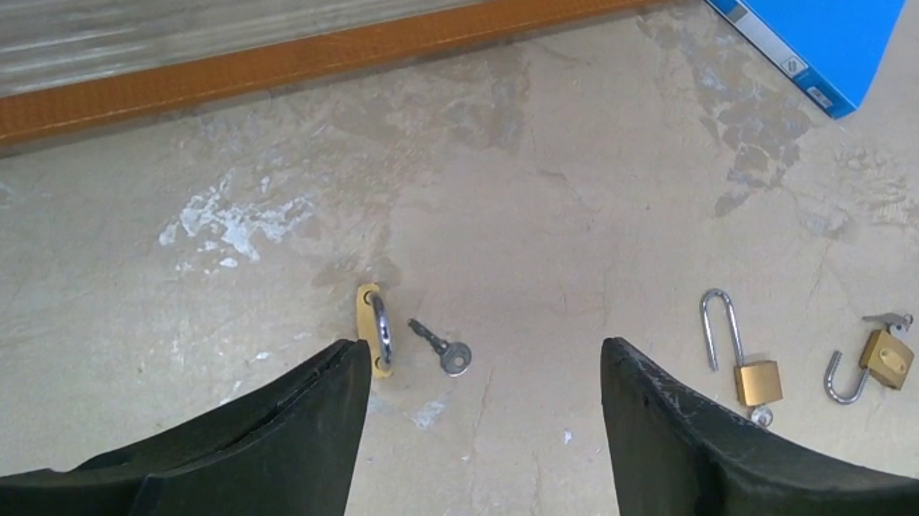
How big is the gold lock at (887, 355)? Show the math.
Physical span ≈ 3.5 cm
Edge pixels: (878, 379), (896, 337)
Span in the image = sqrt((896 - 878)^2 + (379 - 337)^2) = 46 px
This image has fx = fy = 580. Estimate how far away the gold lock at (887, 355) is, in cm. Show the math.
Depth = focal length * physical span / span in the image = 580 * 3.5 / 46 = 44.1 cm
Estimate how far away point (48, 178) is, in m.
0.285
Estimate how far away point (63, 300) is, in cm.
28.3
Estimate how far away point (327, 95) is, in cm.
33.0
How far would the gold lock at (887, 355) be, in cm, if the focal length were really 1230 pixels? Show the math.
Depth = focal length * physical span / span in the image = 1230 * 3.5 / 46 = 93.6 cm
